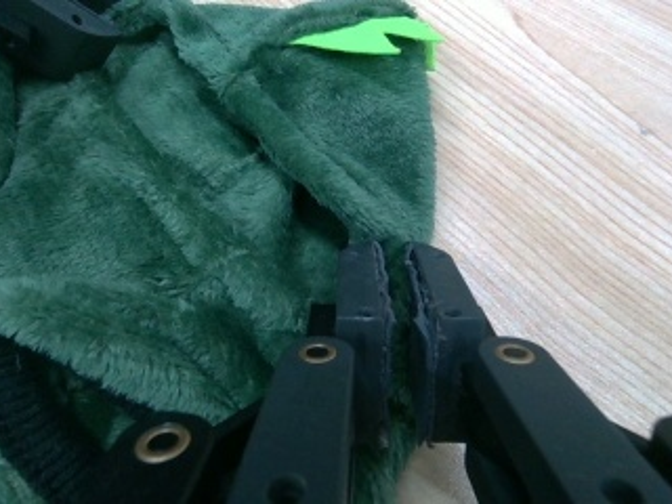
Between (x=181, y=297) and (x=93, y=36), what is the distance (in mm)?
75

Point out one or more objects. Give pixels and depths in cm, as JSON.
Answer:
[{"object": "garment", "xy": [171, 211], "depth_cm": 9.3}, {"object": "tag", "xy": [370, 36], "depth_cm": 10.1}]

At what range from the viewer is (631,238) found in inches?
4.61

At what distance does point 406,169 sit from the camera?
9.7 centimetres

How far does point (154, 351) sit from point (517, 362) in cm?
5.6

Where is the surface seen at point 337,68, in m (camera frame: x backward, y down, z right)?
(-0.102, -0.041, 0.000)

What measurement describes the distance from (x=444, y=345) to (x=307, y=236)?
0.04 meters

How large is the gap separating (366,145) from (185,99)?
48mm

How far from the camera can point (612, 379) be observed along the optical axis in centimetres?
10.4

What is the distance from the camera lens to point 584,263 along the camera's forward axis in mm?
115

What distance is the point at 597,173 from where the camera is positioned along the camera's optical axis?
0.12 m

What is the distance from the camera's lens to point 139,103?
0.11 m

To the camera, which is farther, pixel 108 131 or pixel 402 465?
pixel 108 131

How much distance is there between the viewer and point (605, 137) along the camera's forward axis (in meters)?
0.13

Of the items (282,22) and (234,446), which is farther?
(282,22)

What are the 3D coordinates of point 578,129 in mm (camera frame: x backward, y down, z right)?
(-131, -36, 71)

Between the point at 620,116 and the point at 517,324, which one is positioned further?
the point at 620,116

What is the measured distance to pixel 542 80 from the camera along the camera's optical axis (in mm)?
139
